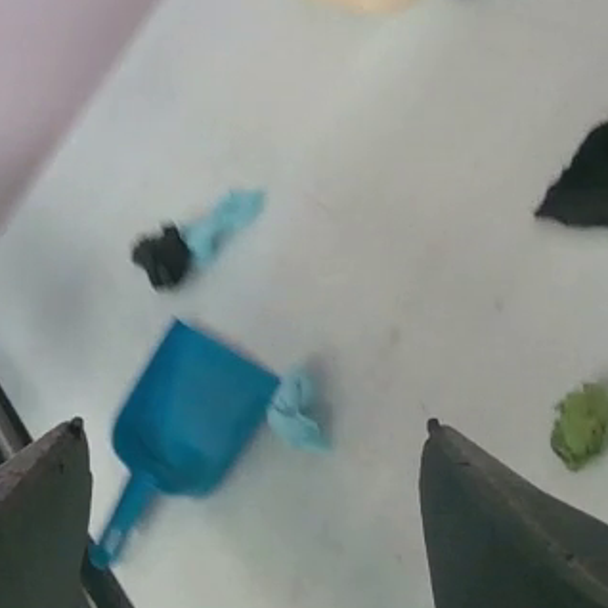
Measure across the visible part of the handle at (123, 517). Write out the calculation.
Real span ≈ 7.4 cm
Edges: (97, 567), (146, 478)
Span in the image = √((146 - 97)² + (567 - 478)²) = 102 px
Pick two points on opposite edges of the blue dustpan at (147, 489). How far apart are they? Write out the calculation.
Real span ≈ 18.6 cm
Edges: (102, 567), (230, 350)
Span in the image = √((230 - 102)² + (567 - 350)²) = 252 px
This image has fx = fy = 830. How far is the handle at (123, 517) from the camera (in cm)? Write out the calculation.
Distance = focal length × real span / span in the image = 830 × 7.4 / 102 = 60.2 cm
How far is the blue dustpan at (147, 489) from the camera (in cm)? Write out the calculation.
Distance = focal length × real span / span in the image = 830 × 18.6 / 252 = 61.3 cm
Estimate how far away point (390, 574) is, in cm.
48.1
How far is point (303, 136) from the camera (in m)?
0.66
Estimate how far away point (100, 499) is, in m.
0.65
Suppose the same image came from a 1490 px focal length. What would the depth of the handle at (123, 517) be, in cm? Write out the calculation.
Distance = focal length × real span / span in the image = 1490 × 7.4 / 102 = 108.1 cm
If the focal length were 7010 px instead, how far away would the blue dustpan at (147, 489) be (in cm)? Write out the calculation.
Distance = focal length × real span / span in the image = 7010 × 18.6 / 252 = 517.4 cm
